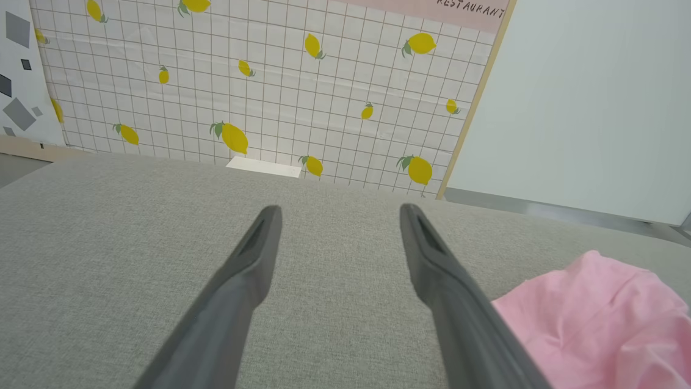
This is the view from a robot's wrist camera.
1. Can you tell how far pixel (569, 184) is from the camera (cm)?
115.4cm
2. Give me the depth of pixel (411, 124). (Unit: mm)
883mm
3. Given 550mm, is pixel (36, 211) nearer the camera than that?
yep
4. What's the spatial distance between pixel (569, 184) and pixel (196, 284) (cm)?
134.3cm
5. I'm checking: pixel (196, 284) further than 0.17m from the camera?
yep
